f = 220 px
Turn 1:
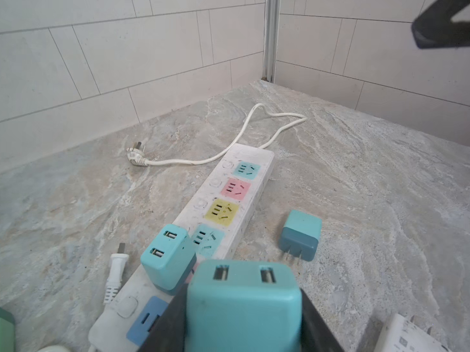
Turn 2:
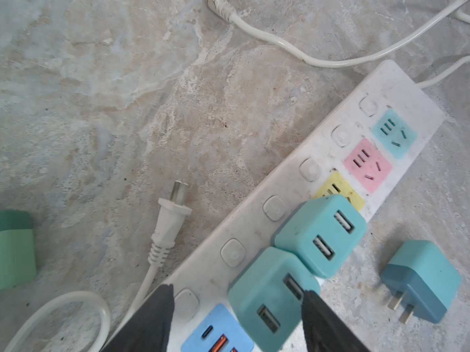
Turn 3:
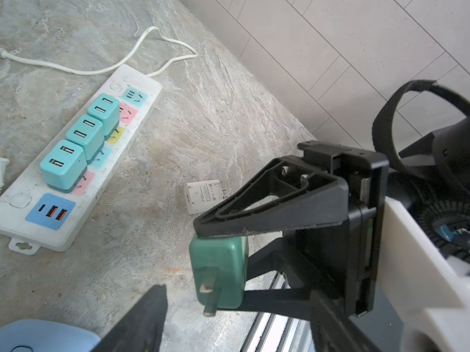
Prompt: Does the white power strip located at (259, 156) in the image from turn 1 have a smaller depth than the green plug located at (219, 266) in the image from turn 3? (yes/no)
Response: No

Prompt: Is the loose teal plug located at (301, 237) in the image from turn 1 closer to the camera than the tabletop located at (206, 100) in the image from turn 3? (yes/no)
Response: Yes

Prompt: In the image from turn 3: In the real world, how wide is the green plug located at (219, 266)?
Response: 3.0 cm

